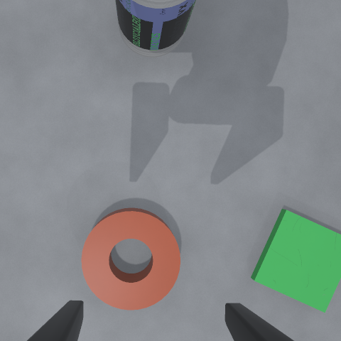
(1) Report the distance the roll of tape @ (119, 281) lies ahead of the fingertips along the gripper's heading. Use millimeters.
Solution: 99 mm.
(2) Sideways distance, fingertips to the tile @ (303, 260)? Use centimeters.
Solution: About 12.2 cm right.
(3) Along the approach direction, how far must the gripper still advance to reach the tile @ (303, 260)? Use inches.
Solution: 4.3 in along the approach axis.
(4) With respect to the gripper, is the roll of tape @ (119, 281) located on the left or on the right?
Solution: Hmm, left.
